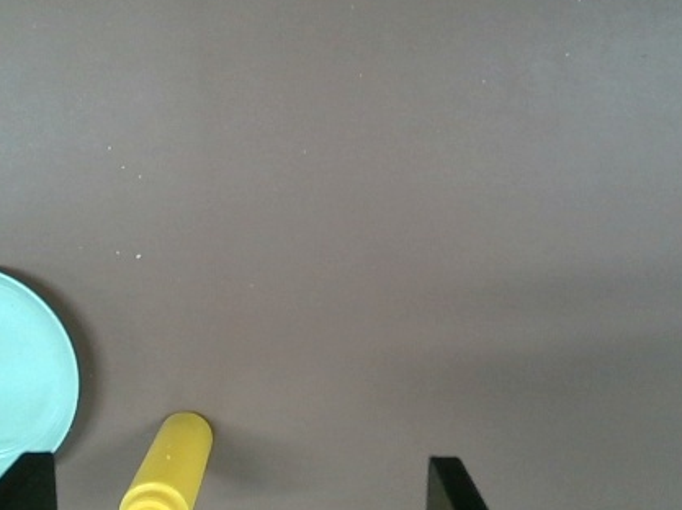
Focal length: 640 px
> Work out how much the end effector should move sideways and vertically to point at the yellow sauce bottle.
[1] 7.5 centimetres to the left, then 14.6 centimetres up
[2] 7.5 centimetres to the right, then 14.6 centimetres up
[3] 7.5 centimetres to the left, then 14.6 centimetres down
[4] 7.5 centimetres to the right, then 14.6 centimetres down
[3] 7.5 centimetres to the left, then 14.6 centimetres down
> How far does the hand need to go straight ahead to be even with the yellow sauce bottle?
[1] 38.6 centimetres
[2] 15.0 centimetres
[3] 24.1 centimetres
[3] 24.1 centimetres
